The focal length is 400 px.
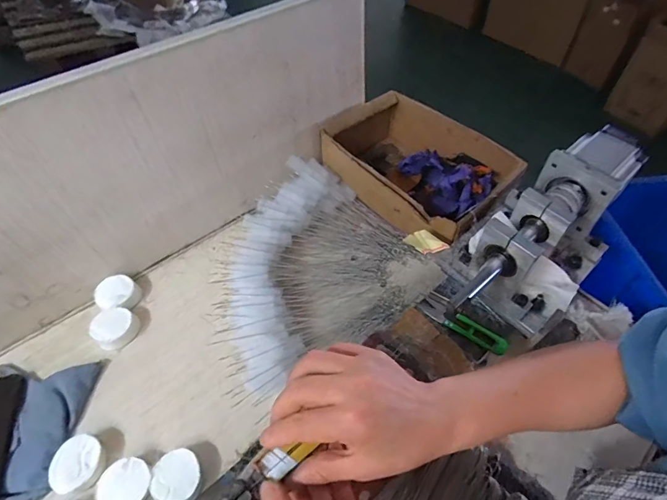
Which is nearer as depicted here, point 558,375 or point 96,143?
point 558,375

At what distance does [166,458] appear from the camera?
1.375 ft

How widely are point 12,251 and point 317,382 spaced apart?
1.295 feet

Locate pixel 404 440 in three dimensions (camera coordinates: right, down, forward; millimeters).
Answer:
(49, 131, 269)

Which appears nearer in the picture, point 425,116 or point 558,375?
point 558,375

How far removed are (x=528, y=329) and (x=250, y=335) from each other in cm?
32.2

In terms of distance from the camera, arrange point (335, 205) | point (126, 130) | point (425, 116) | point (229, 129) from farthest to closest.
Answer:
point (425, 116) → point (335, 205) → point (229, 129) → point (126, 130)

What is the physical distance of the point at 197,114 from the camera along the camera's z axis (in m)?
0.510

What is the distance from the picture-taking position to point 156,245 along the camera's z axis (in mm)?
580

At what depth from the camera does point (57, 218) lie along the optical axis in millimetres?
474

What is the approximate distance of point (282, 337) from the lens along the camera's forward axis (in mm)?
475

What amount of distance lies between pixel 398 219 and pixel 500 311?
0.688 feet

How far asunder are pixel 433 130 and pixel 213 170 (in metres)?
0.373

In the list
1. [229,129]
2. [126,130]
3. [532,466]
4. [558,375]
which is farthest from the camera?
[229,129]

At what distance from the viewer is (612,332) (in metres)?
0.488

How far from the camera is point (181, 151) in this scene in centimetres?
52.5

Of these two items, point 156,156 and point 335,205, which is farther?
point 335,205

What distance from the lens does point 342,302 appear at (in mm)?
534

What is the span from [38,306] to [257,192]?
317 millimetres

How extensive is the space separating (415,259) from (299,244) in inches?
6.88

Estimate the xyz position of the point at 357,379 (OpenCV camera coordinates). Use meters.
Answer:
(0.017, 0.089, 0.271)

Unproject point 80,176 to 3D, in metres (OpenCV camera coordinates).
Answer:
(-0.281, -0.082, 0.466)

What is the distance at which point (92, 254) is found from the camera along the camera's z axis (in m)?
0.522
